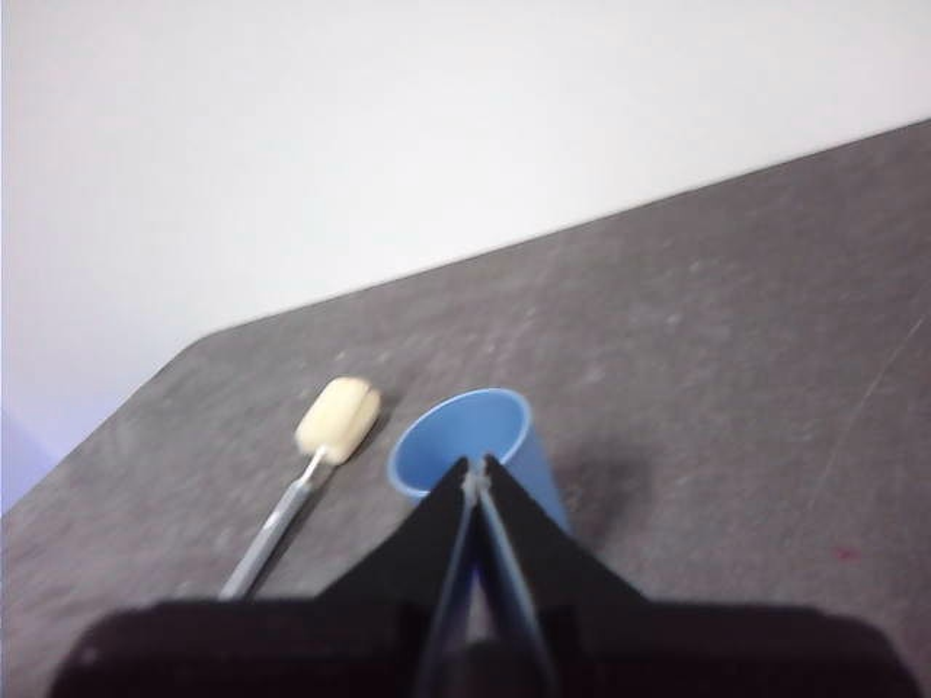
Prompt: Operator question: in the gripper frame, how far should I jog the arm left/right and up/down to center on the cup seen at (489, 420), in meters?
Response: right by 0.008, down by 0.099

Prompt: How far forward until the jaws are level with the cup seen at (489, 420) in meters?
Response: 0.212

